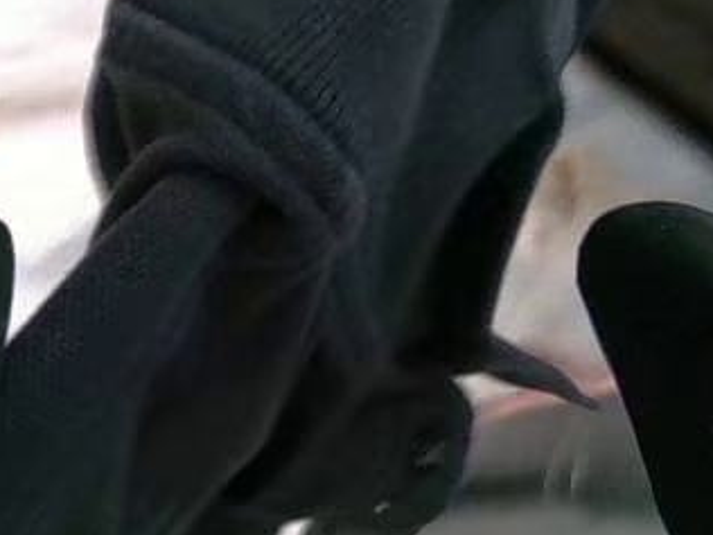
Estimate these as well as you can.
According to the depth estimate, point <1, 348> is 8.5 cm from the camera.
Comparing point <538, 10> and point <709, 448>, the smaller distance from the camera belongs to point <709, 448>.
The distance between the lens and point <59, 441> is 9.1 cm.
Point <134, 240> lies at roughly 9.5 cm from the camera.
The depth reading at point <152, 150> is 9.8 cm.
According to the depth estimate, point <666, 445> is 9.2 cm from the camera.
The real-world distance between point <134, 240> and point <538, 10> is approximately 7.4 cm.
